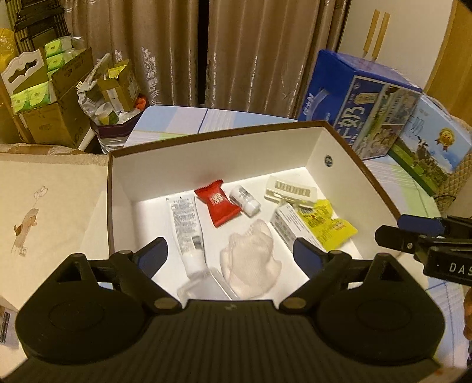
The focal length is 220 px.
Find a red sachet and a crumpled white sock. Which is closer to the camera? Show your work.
Red sachet: at (217, 206), depth ≈ 33.0 cm
Crumpled white sock: at (251, 262), depth ≈ 25.6 cm
Comparison: 25.6 < 33.0
Answer: crumpled white sock
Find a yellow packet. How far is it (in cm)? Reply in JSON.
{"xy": [327, 224], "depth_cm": 32.6}
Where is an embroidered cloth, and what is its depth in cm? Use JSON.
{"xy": [44, 212], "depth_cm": 58.5}
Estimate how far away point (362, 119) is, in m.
0.346
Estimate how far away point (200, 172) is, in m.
0.336
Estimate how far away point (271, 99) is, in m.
1.406
